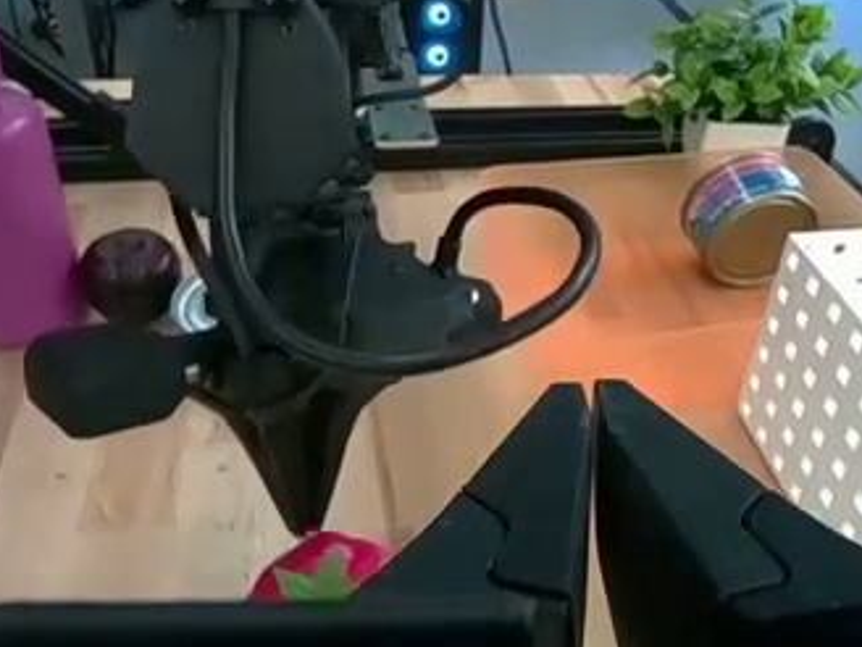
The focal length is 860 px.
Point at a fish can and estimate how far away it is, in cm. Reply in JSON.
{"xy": [747, 209], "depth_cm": 54.9}
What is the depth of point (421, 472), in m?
0.439
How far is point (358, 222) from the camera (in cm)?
31.9
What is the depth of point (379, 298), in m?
0.296
